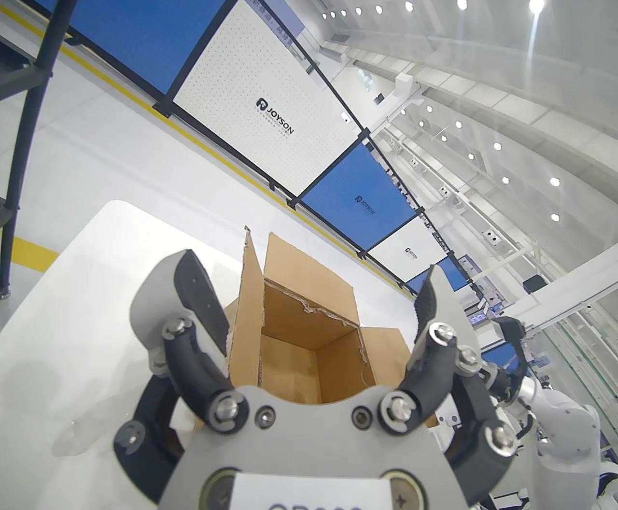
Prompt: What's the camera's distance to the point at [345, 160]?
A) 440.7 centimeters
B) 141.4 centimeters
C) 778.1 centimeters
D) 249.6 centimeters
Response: D) 249.6 centimeters

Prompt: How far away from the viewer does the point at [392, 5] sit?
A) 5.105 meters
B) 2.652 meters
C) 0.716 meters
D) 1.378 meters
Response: A) 5.105 meters

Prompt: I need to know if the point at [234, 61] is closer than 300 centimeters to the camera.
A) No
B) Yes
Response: B) Yes

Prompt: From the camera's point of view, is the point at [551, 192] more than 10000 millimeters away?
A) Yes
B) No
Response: B) No

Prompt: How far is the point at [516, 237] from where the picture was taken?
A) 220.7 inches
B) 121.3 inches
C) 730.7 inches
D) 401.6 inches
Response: A) 220.7 inches

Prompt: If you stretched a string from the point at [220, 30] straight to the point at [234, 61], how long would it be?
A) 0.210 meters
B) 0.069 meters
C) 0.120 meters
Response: A) 0.210 meters

